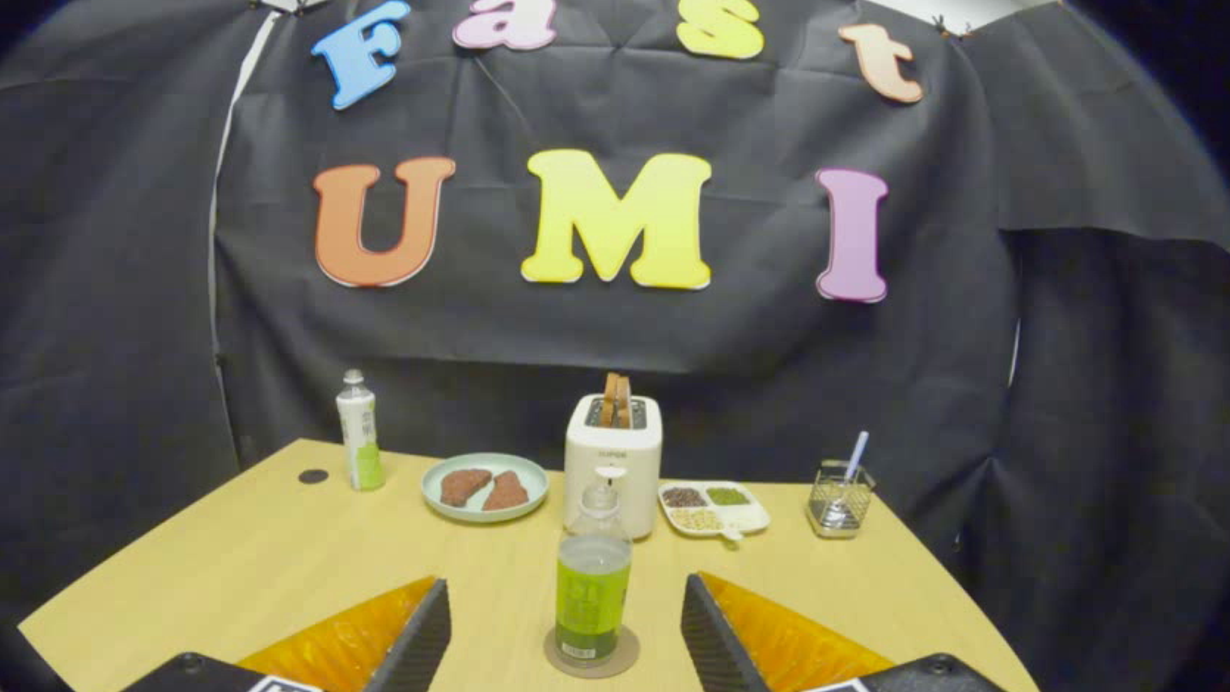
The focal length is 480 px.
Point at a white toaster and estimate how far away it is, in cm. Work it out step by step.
Pixel: (598, 445)
Edge pixels: (564, 462), (658, 468)
Apparent size = √((658 − 564)² + (468 − 462)²) = 94 px
Physical size ≈ 11.4 cm
Depth = focal length × physical size ÷ apparent size = 480 × 11.4 ÷ 94 = 58.2 cm
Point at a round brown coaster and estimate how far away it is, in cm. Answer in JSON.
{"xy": [612, 666], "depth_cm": 36.1}
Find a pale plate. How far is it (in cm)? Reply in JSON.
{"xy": [486, 460], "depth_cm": 76.8}
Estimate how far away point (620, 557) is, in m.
0.351
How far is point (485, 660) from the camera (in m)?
0.358
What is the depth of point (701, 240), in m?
0.781
